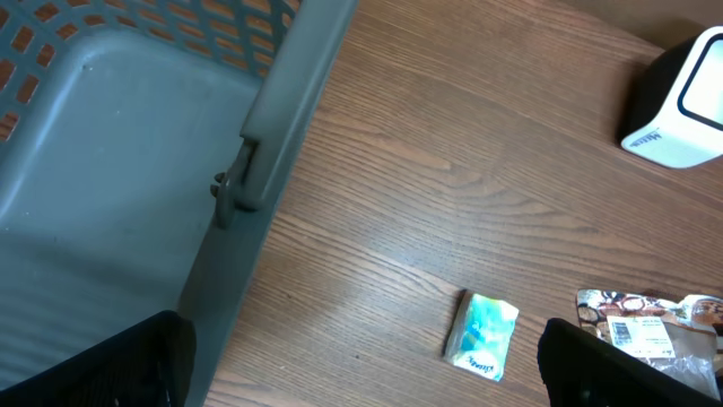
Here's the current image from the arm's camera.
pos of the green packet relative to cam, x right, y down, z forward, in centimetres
11.6, 11.9, 35.2
